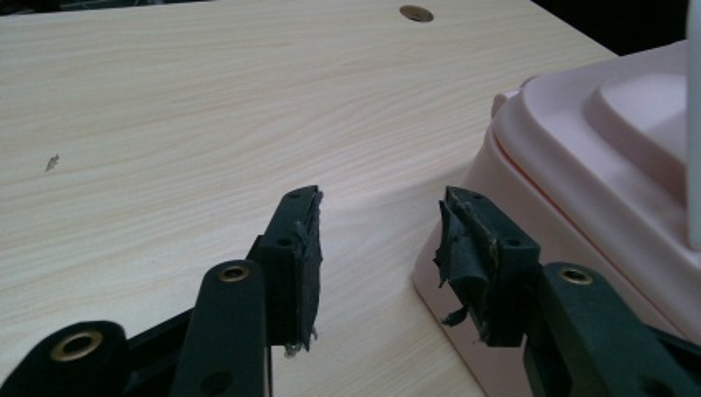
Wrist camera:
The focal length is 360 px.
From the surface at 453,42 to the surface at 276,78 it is 10 inches.
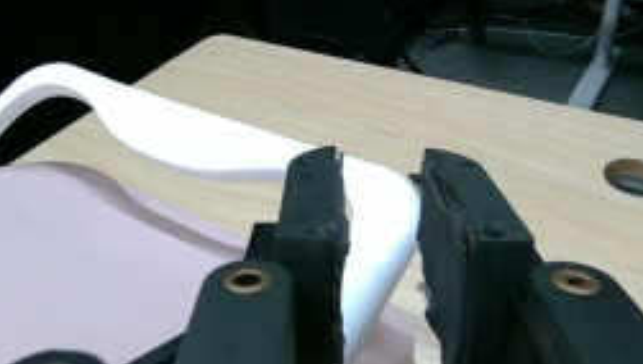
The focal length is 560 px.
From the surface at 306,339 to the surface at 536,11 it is 88 inches.
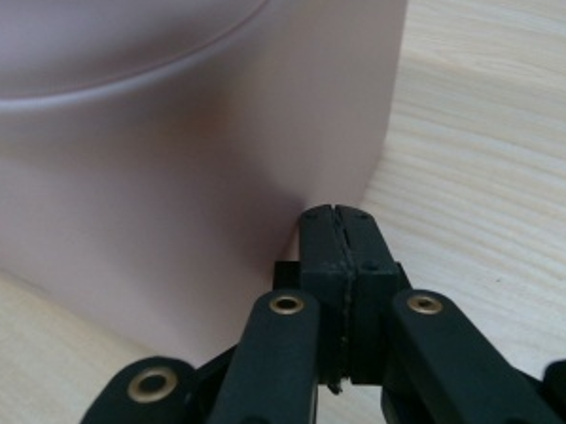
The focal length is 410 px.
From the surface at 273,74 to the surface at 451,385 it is 2 inches.
